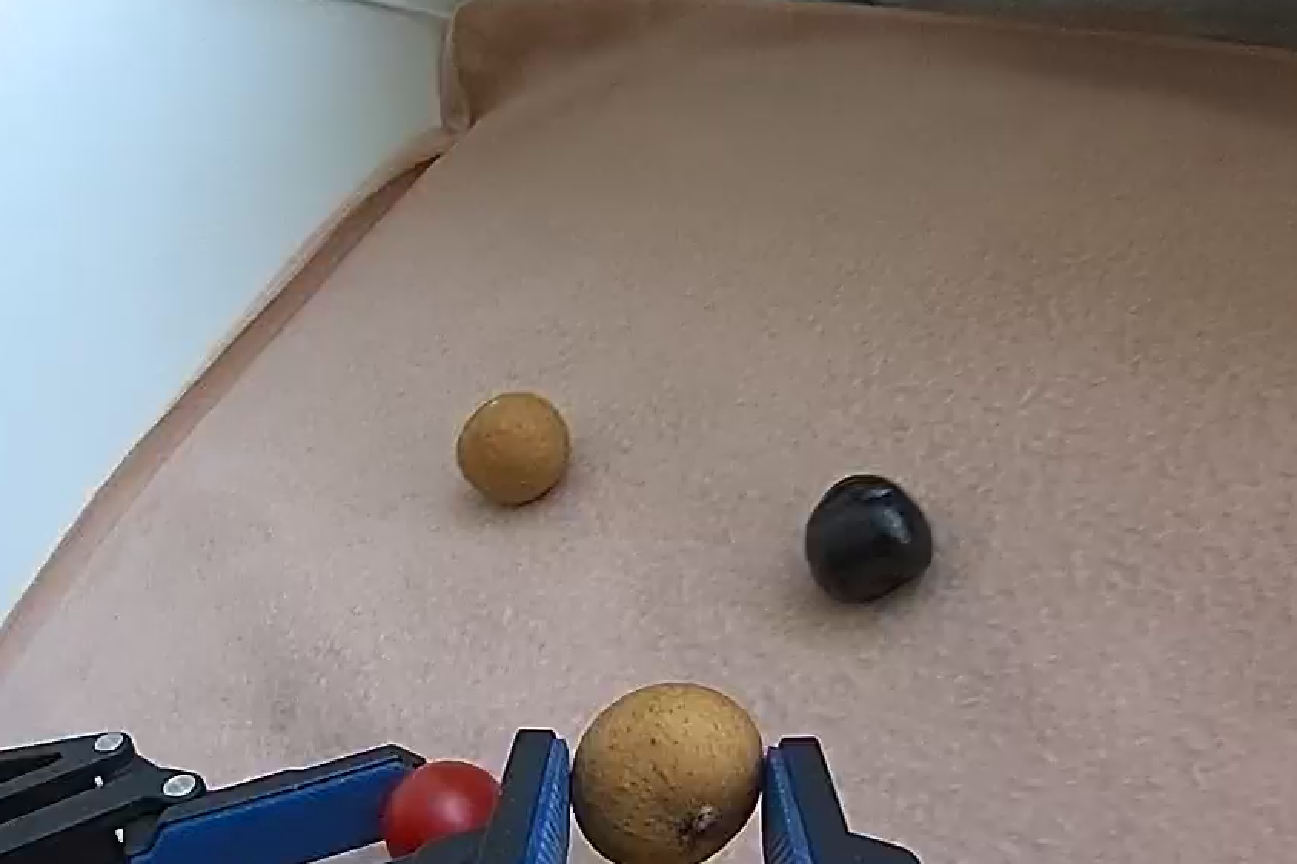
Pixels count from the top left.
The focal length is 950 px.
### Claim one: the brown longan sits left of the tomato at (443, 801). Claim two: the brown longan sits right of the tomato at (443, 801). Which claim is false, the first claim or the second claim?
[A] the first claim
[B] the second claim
A

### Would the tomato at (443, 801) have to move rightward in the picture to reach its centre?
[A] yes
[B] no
A

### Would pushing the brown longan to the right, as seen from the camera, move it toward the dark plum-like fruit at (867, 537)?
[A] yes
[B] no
A

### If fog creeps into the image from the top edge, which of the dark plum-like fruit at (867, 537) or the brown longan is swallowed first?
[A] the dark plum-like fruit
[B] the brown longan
A

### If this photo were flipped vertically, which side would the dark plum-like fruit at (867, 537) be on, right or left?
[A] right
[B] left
A

